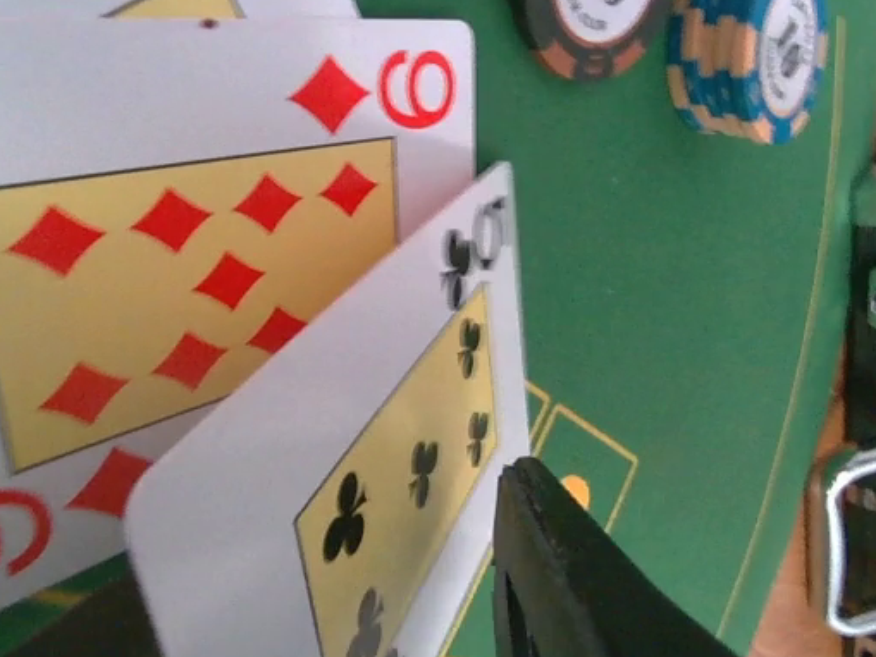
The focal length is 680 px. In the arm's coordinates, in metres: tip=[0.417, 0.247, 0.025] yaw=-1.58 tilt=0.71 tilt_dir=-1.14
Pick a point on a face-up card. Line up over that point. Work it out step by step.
Face-up card: at (312, 530)
Where the gripper would land: (398, 493)
Gap right in the picture ~ -0.020 m
Gap up in the picture ~ 0.007 m, after correcting for the viewing angle (in raw pixels, the point is below the landing spot)
Picture right, in the arm's axes = (cos(yaw), sin(yaw)) = (cos(-1.58), sin(-1.58)) = (-0.009, -1.000)
Picture up, in the arm's axes = (-sin(yaw), cos(yaw)) = (1.000, -0.009)
Move = gap right * picture right + gap up * picture up = -0.020 * (-0.009, -1.000) + 0.007 * (1.000, -0.009) = (0.007, 0.020) m
Goal = tip + move = (0.417, 0.247) + (0.007, 0.020) = (0.424, 0.267) m
Length of the move = sqrt(0.007**2 + 0.020**2) = 0.021 m
Already lined up (within 0.02 m)? 0.021 >= 0.02, so no
